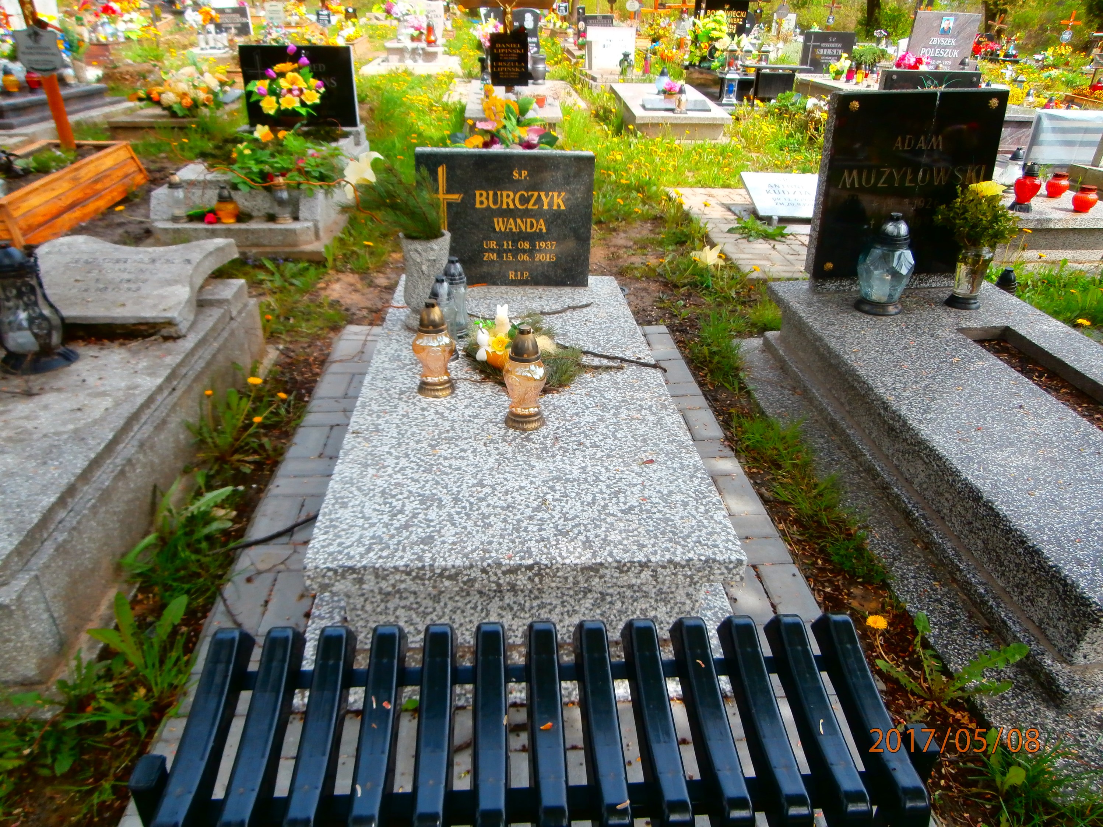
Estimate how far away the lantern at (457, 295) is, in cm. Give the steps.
Endpoints: (451, 256), (465, 335)
Actual size: about 24.2 cm
Size in pixels = sqrt((465 - 451)^2 + (335 - 256)^2) = 80 px
Focal length: about 760 px
Distance from the camera = focal length * actual size / size in pixels = 760 * 24.2 / 80 = 229.9 cm
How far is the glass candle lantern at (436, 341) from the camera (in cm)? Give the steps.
Endpoints: (433, 299), (433, 397)
Actual size: about 25.1 cm
Size in pixels = 397 - 299 = 98 px
Distance from the camera = focal length * actual size / size in pixels = 760 * 25.1 / 98 = 194.7 cm
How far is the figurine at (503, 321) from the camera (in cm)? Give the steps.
Endpoints: (502, 304), (503, 335)
Actual size: about 8.9 cm
Size in pixels = sqrt((503 - 502)^2 + (335 - 304)^2) = 31 px
Distance from the camera = focal length * actual size / size in pixels = 760 * 8.9 / 31 = 218.2 cm
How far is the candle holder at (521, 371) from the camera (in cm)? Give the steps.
Endpoints: (524, 324), (524, 431)
Actual size: about 25.8 cm
Size in pixels = 431 - 324 = 107 px
Distance from the camera = focal length * actual size / size in pixels = 760 * 25.8 / 107 = 183.3 cm
